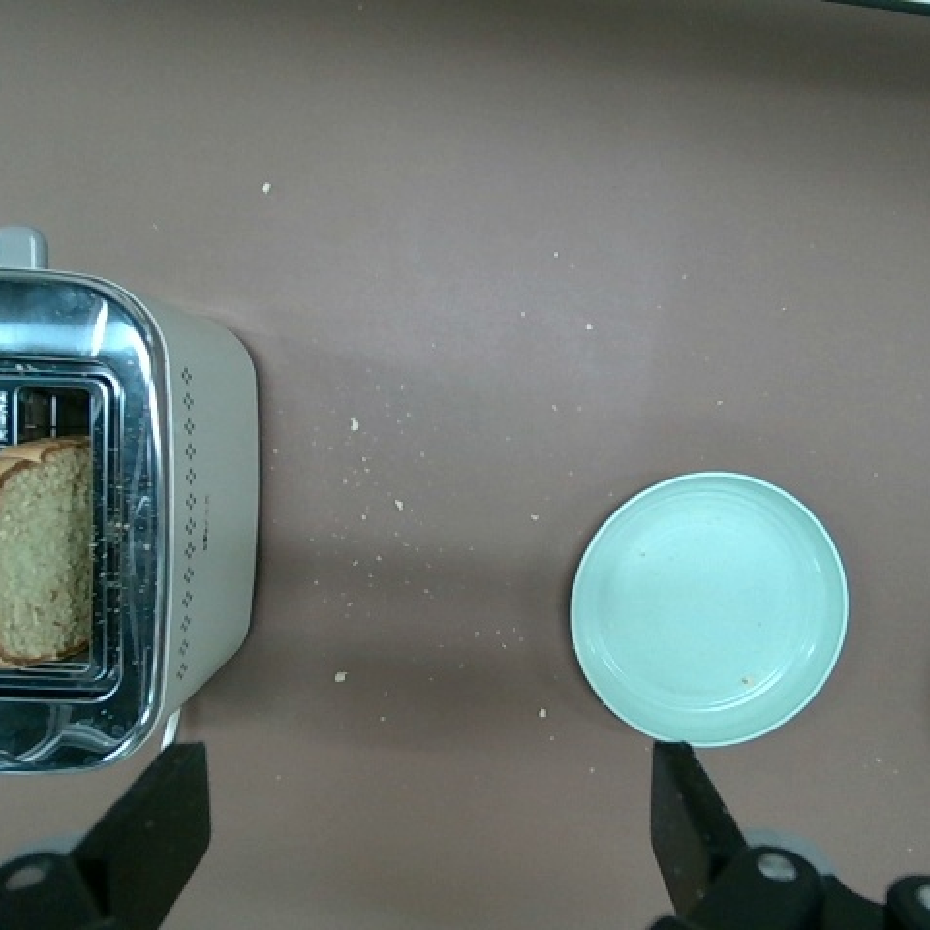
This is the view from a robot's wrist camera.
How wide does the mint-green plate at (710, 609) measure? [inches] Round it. 8 inches
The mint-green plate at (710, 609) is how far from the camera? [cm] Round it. 55 centimetres
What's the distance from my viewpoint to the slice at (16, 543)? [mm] 334 millimetres
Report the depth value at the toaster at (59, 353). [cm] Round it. 35 centimetres
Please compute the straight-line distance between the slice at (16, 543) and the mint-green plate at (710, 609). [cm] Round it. 44 centimetres
